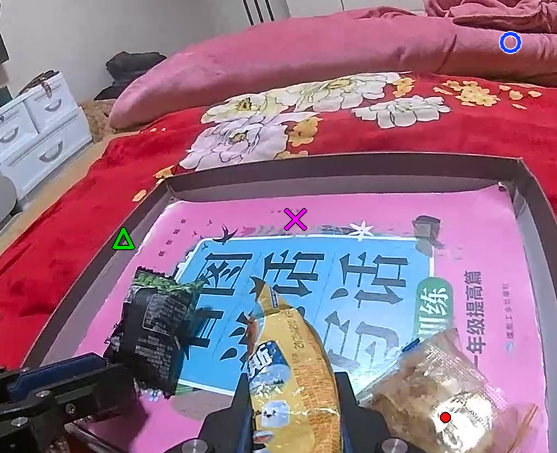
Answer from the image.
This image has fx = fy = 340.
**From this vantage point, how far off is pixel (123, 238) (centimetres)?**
About 26.5 centimetres

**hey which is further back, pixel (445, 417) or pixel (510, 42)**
Pixel (510, 42)

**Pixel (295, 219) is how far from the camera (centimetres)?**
About 24.3 centimetres

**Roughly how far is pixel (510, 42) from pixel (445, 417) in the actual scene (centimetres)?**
About 62.6 centimetres

